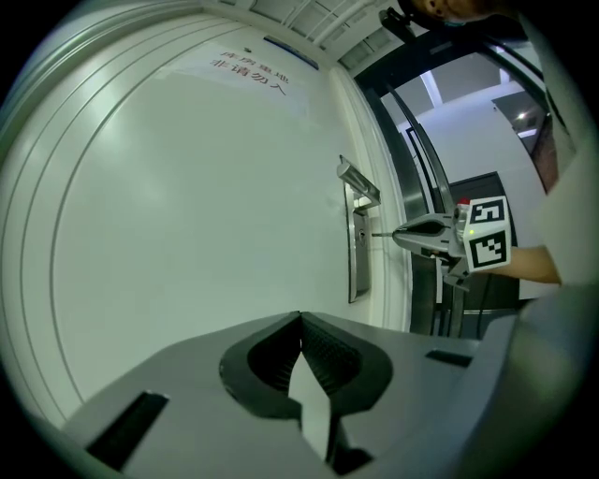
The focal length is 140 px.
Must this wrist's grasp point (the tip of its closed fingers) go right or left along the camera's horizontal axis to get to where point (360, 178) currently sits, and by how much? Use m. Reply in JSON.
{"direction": "right", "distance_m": 0.084}

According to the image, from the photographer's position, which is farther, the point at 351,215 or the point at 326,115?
the point at 326,115

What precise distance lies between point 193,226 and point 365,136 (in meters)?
0.535

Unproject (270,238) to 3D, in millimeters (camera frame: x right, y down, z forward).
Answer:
(-40, -2, 180)

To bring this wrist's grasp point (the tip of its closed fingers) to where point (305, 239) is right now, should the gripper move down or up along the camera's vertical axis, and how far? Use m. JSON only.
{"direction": "up", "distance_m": 0.053}

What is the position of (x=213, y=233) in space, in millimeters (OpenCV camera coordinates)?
(-97, -7, 141)

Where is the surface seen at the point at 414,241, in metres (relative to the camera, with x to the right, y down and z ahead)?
(0.195, 0.003, 0.208)

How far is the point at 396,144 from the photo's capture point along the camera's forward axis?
0.576 m

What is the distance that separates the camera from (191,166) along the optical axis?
0.430ft

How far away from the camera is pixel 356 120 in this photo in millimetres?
401

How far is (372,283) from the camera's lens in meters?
0.298

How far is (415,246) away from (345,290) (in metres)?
0.149

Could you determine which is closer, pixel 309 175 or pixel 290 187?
pixel 290 187

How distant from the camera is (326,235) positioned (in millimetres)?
240

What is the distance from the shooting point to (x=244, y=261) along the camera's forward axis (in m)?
0.156

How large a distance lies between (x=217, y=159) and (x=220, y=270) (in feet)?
0.455

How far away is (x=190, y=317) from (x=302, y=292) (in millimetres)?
143

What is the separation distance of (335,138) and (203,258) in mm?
400

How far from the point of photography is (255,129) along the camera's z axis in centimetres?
18.9

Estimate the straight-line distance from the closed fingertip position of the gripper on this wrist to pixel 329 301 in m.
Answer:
0.129

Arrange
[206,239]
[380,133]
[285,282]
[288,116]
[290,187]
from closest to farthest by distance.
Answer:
[206,239] < [285,282] < [290,187] < [288,116] < [380,133]

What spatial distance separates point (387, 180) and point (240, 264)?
0.444 meters

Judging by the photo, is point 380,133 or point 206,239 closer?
point 206,239

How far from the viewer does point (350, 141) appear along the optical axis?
375 mm

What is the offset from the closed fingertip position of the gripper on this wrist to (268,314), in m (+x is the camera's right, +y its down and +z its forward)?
(-0.050, 0.040, 0.051)

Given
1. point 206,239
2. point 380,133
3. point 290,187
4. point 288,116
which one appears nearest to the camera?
point 206,239

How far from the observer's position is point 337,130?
0.343 m
